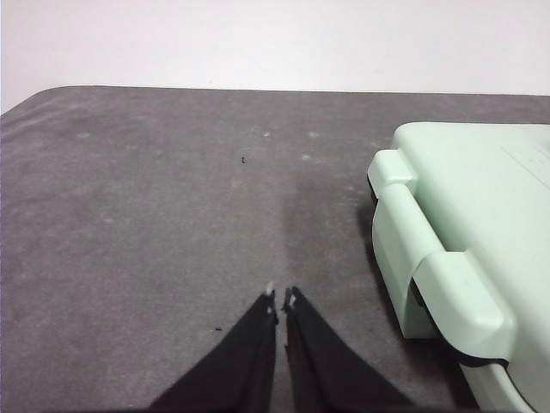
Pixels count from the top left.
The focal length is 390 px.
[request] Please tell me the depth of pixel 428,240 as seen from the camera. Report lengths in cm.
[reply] In this image, the depth of pixel 428,240 is roughly 21.8 cm.
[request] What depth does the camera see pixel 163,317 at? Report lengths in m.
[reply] The z-distance from the camera to pixel 163,317 is 0.263 m.
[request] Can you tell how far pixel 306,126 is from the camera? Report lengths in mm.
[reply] The camera is separated from pixel 306,126 by 552 mm.
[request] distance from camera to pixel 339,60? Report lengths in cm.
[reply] The camera is separated from pixel 339,60 by 66.5 cm.
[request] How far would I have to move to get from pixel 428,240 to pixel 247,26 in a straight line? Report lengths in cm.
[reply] distance from pixel 428,240 to pixel 247,26 is roughly 53.1 cm
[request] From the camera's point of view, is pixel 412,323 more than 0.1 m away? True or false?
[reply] true
